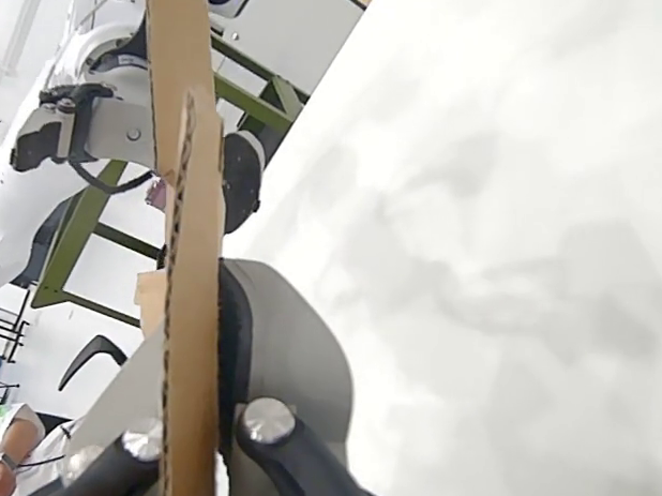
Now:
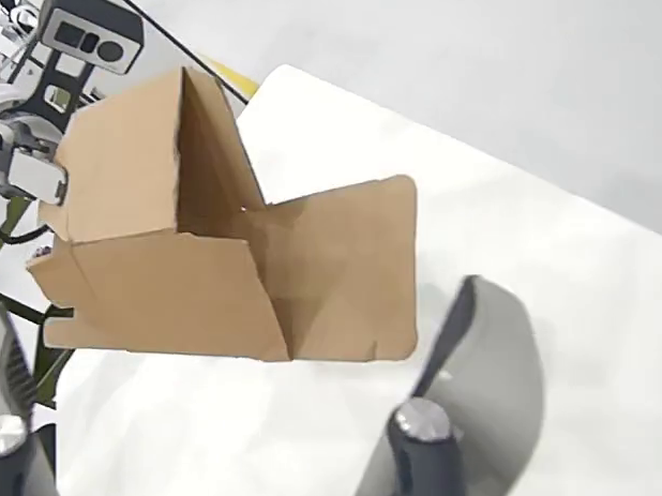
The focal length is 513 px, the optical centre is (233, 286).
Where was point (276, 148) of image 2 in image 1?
[417, 38]
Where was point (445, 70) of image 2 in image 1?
out of view
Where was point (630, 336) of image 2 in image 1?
out of view
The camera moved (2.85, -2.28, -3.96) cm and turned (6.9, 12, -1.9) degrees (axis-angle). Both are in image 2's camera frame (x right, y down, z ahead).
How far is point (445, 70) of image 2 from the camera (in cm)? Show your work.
Same point in image 1: out of view, so can't triangulate
Depth: about 129.9 cm
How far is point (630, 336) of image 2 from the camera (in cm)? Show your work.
Same point in image 1: out of view, so can't triangulate
Depth: about 22.9 cm
